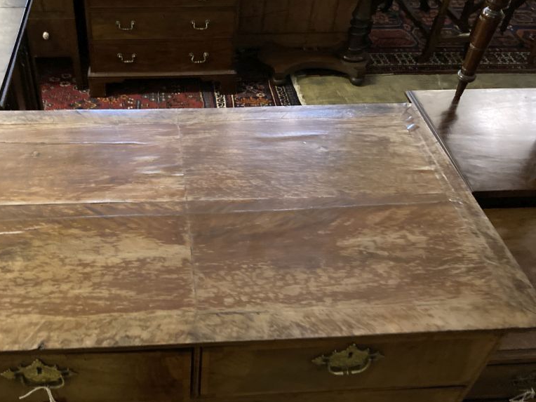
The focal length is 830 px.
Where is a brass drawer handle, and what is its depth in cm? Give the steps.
Location: (38, 374)
Edges: (1, 373), (75, 374)
Span in the image = √((75 - 1)² + (374 - 373)²) = 74 px
Actual span ≈ 11.4 cm
Depth = focal length · actual span / span in the image = 830 · 11.4 / 74 = 127.9 cm
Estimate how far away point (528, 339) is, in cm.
148.7
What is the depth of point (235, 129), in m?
1.53
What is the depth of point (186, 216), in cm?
135.4
